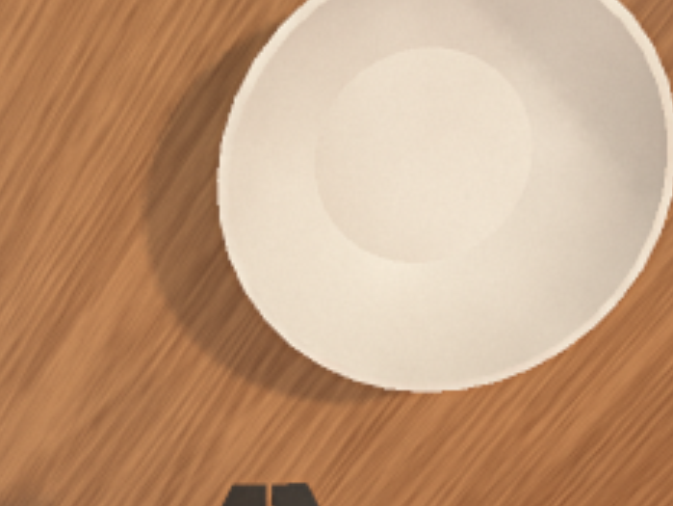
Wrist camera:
### Estimate how far from the lens the bowl at (446, 166) is.
1. 163 cm
2. 48 cm
3. 89 cm
4. 26 cm
4.

### Estimate how far from the lens the point at (30, 108) is.
1. 24 cm
2. 51 cm
1.

### Estimate how far from the lens the point at (290, 128) is.
1. 103 cm
2. 39 cm
3. 64 cm
4. 24 cm
4.

### Estimate how far from the lens the point at (131, 10) is.
1. 13 cm
2. 23 cm
2.

